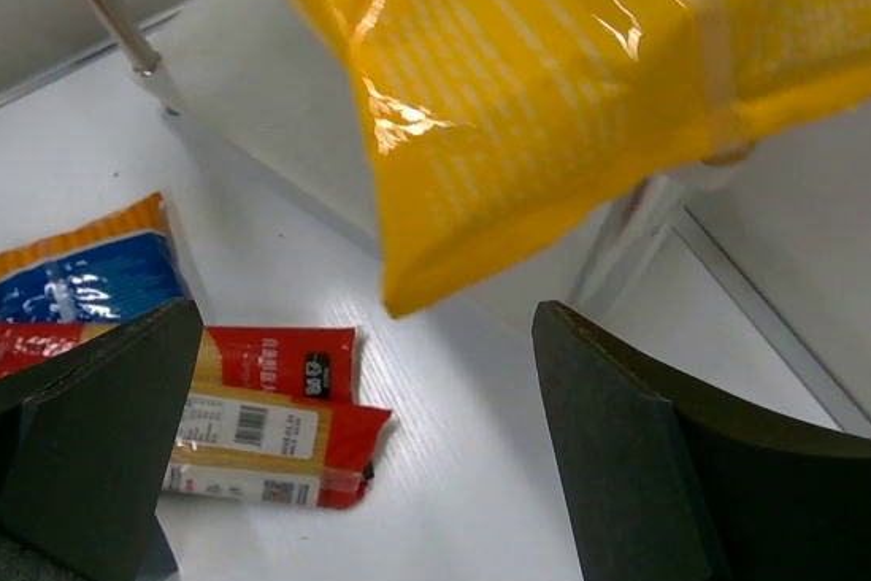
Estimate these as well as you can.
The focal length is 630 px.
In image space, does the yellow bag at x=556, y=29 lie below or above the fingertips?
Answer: above
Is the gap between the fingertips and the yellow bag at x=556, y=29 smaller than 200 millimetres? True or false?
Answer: true
